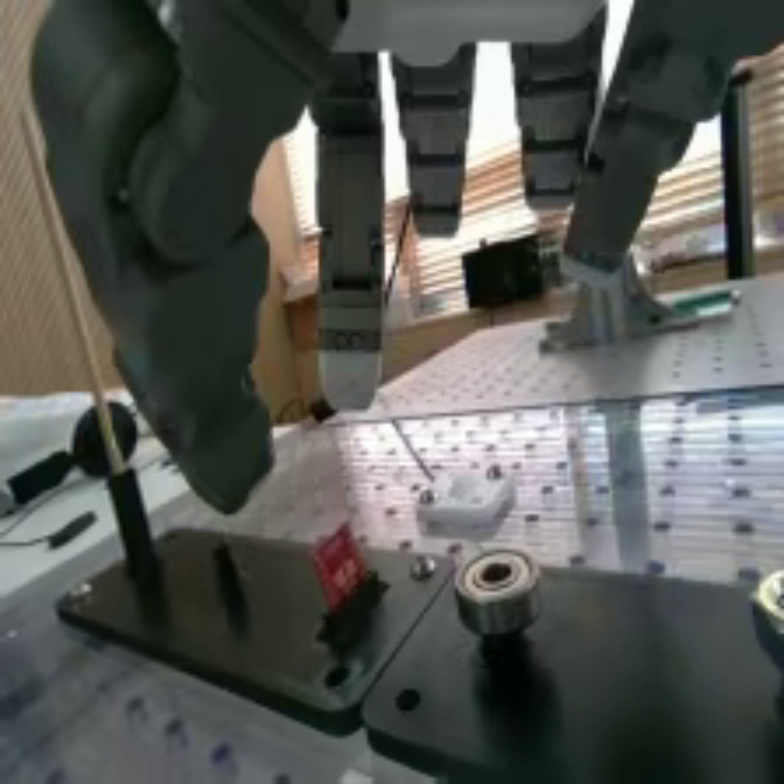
Q1. Measure the dark holder to the small red board, straight line. Use mm.
A1. 13 millimeters

Q2. Looking at this photo, what's the depth of the metal bearing? Use mm.
A2. 125 millimeters

Q3. How wide does the hand have to open to take the metal bearing? Use mm.
A3. 20 millimeters

Q4. what depth is the dark holder at
Use mm.
A4. 163 millimeters

